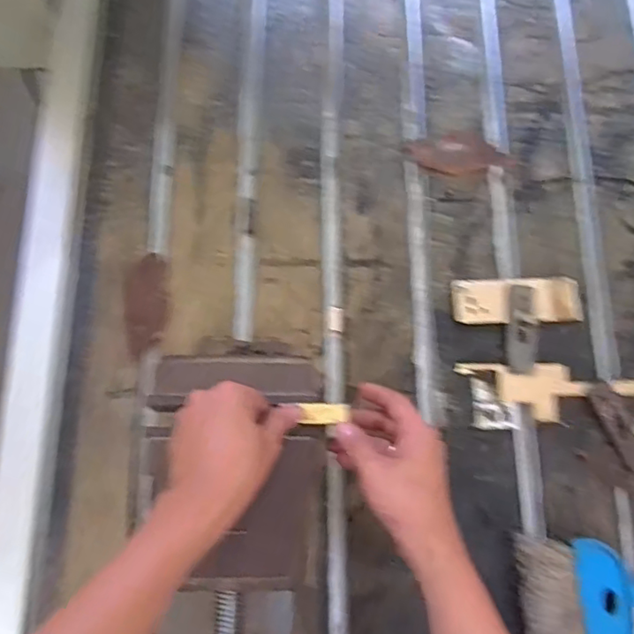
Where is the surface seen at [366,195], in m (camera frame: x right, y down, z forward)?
(0.056, -0.138, 0.687)

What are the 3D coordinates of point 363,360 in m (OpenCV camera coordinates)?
(0.050, 0.047, 0.632)

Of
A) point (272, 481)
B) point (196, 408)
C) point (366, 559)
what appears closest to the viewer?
point (196, 408)

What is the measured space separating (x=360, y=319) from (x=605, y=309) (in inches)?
10.85

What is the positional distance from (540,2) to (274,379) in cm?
63.5

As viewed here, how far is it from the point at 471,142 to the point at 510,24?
0.188m

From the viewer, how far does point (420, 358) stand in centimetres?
65.0

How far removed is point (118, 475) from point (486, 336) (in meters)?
0.415

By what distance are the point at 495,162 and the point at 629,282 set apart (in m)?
0.207

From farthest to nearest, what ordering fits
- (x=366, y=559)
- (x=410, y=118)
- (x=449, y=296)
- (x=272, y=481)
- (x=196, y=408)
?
(x=410, y=118)
(x=449, y=296)
(x=366, y=559)
(x=272, y=481)
(x=196, y=408)

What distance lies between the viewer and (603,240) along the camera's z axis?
0.692m

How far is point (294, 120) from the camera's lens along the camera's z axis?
73.0 centimetres

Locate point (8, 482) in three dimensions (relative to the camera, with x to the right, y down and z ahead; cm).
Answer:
(-31.3, 16.9, 59.3)

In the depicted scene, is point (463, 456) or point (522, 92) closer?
point (463, 456)

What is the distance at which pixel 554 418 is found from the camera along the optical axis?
619 mm

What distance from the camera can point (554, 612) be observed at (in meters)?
0.528

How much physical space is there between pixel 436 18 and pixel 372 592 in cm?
70.3

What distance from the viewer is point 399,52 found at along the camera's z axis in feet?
2.517

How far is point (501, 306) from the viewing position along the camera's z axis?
648 millimetres

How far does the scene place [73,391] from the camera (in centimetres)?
61.2

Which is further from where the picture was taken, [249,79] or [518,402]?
[249,79]

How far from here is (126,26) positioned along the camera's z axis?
765 millimetres

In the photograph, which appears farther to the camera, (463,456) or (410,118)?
(410,118)
